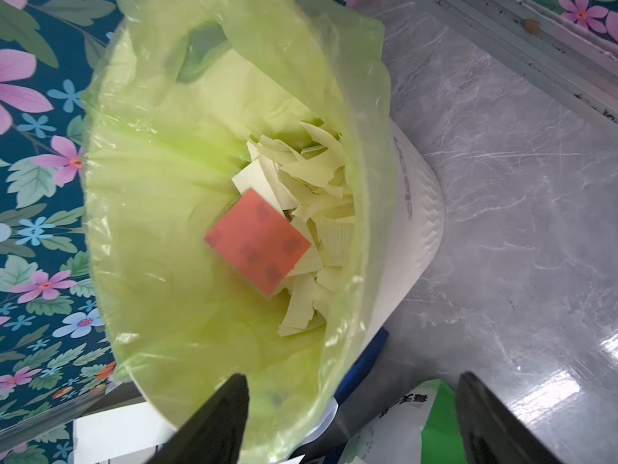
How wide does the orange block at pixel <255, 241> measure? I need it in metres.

around 0.093 metres

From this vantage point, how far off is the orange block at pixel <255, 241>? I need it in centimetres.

around 30.3 centimetres

